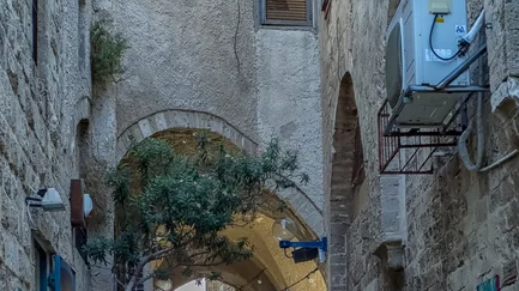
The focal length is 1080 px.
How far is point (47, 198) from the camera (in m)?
6.336
